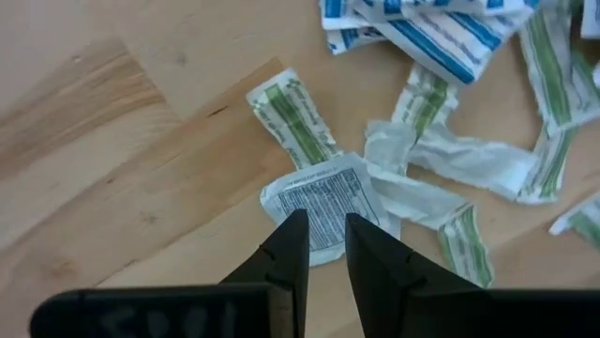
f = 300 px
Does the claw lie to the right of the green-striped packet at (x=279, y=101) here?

yes

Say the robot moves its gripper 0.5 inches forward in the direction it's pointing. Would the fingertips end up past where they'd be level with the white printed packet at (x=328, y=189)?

no

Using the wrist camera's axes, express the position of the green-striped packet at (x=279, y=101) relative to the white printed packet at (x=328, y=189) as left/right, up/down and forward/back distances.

left by 0.8 inches, up by 1.4 inches and back by 0.5 inches

